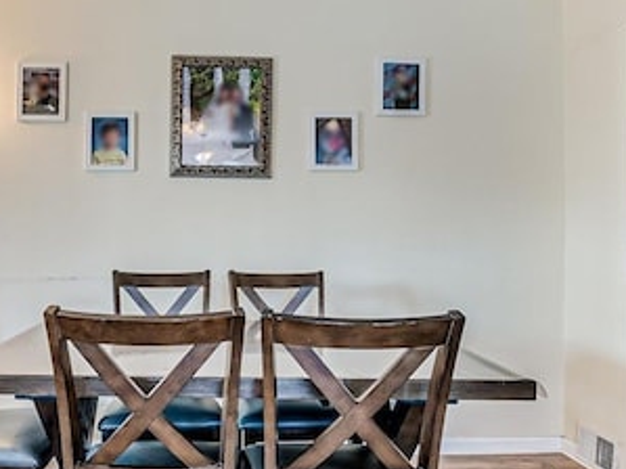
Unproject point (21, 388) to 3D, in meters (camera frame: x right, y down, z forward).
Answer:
(-0.80, 0.42, 1.53)

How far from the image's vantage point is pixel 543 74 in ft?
11.3

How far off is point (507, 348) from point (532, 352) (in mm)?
136

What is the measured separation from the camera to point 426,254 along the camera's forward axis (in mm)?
3333

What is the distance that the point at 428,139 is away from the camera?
10.9ft

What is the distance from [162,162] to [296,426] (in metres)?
1.52

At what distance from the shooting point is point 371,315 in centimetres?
328

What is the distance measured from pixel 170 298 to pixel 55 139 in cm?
103

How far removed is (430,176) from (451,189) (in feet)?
0.43

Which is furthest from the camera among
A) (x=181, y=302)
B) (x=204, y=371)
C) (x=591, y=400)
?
(x=591, y=400)

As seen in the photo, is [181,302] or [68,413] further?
[181,302]

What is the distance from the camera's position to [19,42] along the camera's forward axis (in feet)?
9.59

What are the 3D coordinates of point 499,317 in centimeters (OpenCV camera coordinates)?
(95, 44, 340)

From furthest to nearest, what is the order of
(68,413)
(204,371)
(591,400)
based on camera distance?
(591,400) > (204,371) > (68,413)

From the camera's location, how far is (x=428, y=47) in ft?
10.9

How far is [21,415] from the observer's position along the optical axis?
2037 mm

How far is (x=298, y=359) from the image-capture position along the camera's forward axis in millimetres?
1426

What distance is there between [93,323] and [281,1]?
2.39 m

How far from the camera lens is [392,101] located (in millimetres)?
3282

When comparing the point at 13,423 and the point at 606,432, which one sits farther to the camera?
the point at 606,432

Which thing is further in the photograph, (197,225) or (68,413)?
(197,225)

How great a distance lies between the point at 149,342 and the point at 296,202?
194 cm

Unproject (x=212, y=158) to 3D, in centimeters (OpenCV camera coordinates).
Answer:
(-54, -40, 310)
